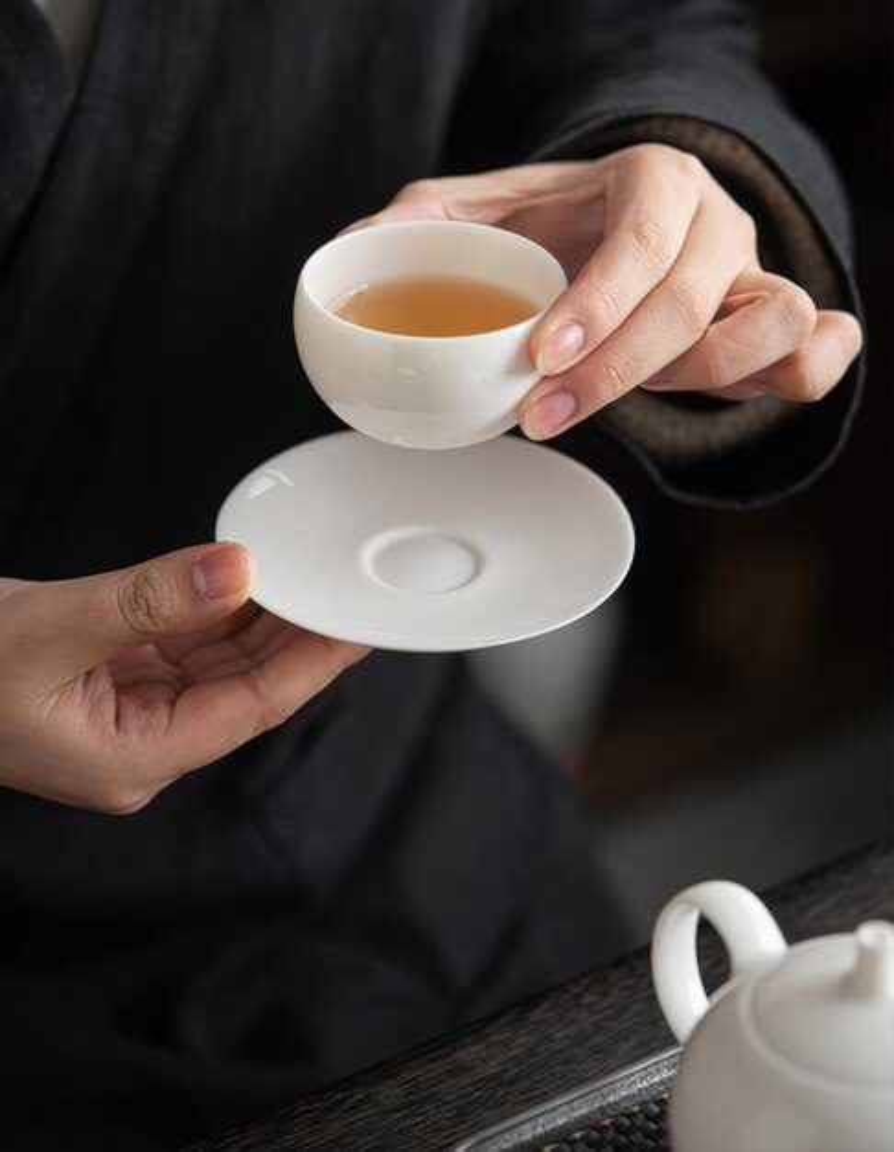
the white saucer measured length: 11.7 cm
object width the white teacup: 7.2 cm
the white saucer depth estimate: 67.2 cm
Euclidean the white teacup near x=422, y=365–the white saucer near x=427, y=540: 7.9 cm
